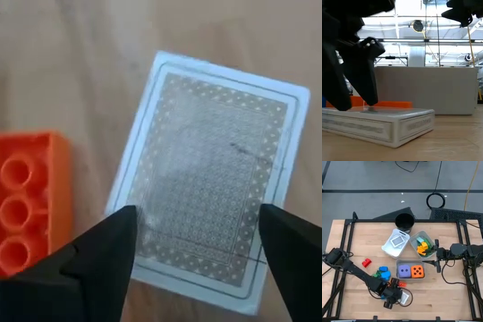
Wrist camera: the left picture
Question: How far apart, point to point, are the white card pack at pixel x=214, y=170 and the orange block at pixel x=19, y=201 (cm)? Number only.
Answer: 7.5

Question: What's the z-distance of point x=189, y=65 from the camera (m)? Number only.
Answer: 0.120

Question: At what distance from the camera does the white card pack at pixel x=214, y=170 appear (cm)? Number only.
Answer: 11.5

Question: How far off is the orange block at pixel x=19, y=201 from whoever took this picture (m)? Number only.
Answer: 0.110

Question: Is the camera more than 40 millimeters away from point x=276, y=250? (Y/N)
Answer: Y.

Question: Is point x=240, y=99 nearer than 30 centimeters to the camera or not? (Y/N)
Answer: Y.

